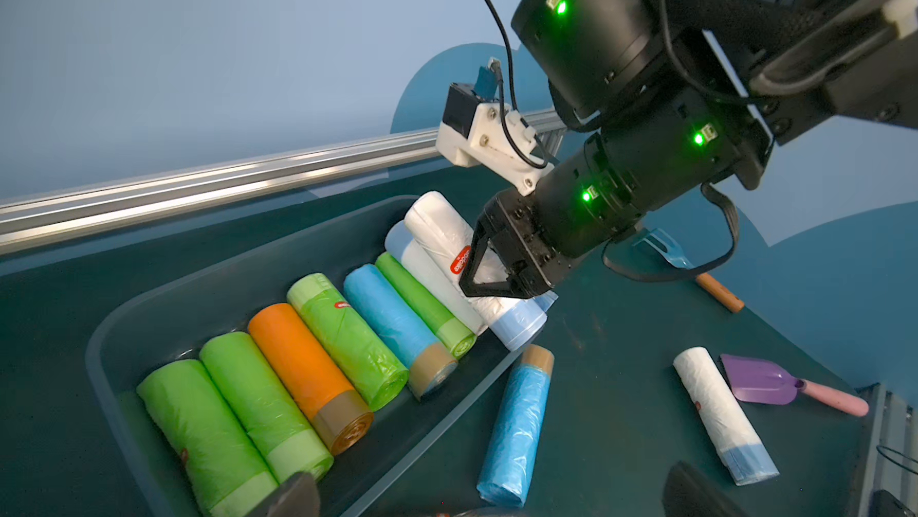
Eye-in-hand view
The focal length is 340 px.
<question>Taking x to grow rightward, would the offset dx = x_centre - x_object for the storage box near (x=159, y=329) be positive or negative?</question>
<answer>positive</answer>
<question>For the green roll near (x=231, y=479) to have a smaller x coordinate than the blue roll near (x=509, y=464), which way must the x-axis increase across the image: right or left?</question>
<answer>right</answer>
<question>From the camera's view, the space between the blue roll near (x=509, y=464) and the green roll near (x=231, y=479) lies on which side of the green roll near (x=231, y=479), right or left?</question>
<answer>right</answer>
